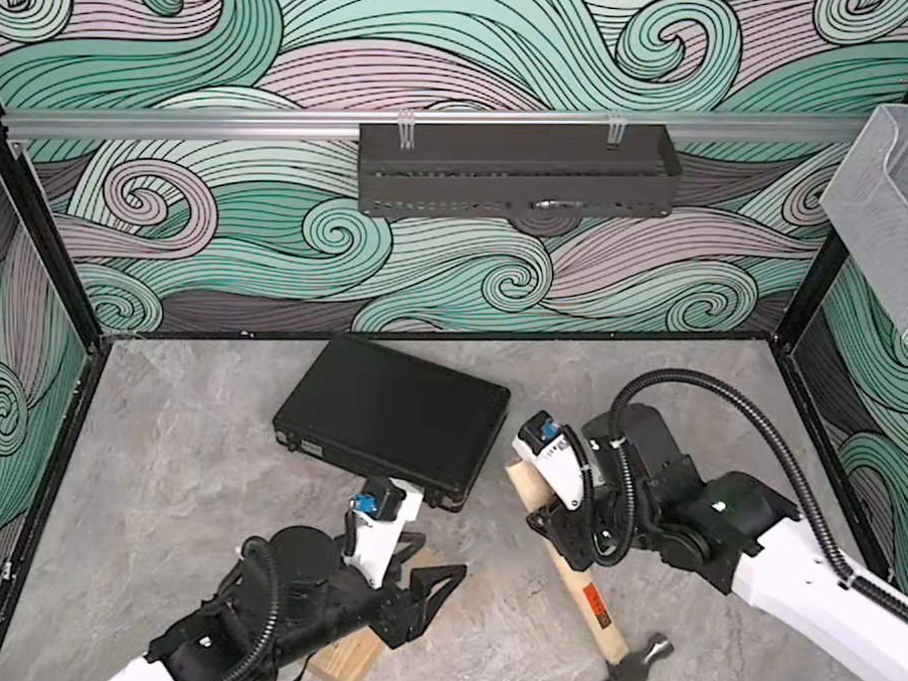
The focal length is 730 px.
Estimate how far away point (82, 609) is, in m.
0.929
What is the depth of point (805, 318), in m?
1.211
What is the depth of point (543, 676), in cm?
87.2
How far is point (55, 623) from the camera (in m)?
0.915
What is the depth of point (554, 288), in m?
1.212
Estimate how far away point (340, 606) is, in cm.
62.5
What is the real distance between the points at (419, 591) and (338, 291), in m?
0.676
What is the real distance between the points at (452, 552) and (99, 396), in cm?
61.2
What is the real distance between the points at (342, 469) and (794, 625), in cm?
65.9
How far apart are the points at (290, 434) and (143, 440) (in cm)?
23.8
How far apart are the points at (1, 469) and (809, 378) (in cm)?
126.8
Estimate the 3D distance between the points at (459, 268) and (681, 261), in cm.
35.8
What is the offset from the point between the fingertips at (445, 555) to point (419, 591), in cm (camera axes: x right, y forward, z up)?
-2.7, -8.2, -1.4
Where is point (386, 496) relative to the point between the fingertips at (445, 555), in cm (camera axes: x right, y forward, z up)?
-5.6, -10.9, 7.4
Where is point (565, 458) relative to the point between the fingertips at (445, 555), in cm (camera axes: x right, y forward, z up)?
11.2, -3.0, 9.9
